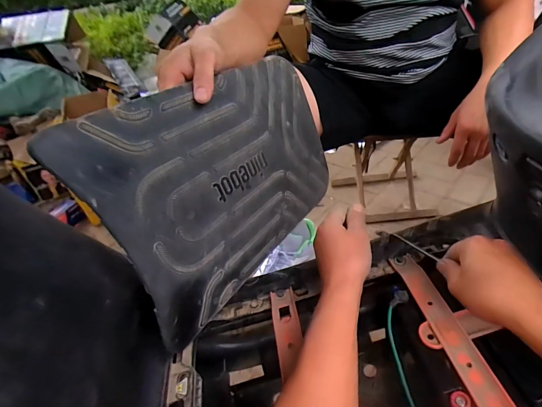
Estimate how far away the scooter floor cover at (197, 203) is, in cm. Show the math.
Edge pixels: (104, 225), (301, 86)
Actual size ≈ 34.5 cm
Size in pixels = √((301 - 104)² + (225 - 86)²) = 241 px
Focal length ≈ 330 px
Depth = focal length · actual size / size in pixels = 330 · 34.5 / 241 = 47.2 cm
